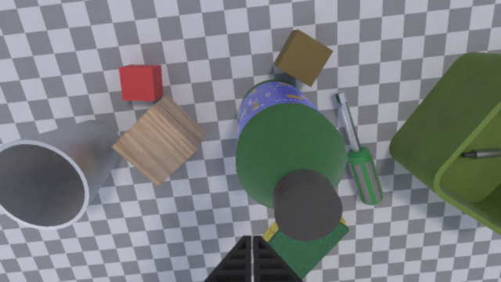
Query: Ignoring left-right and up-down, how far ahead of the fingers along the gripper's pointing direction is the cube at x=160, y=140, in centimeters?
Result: 13.4
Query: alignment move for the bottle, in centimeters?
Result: right: 1.9, then up: 2.3
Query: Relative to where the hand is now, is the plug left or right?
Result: right
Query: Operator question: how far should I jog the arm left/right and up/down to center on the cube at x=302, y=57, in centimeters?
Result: right: 4.3, then up: 6.1
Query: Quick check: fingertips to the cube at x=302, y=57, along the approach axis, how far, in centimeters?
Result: 15.3
